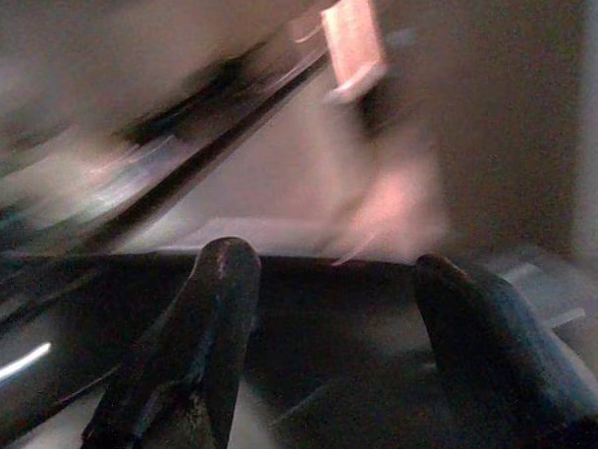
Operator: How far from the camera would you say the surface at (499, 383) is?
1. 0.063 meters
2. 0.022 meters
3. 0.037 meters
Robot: 1.
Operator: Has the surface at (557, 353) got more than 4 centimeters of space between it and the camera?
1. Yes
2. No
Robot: 1.
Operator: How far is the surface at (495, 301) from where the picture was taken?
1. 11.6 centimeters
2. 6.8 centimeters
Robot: 2.
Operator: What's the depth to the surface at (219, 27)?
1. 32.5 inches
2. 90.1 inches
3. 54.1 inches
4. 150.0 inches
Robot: 1.
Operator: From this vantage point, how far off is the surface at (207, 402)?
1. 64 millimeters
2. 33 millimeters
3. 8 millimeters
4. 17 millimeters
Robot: 1.
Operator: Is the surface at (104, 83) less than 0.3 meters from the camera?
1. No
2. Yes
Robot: 1.
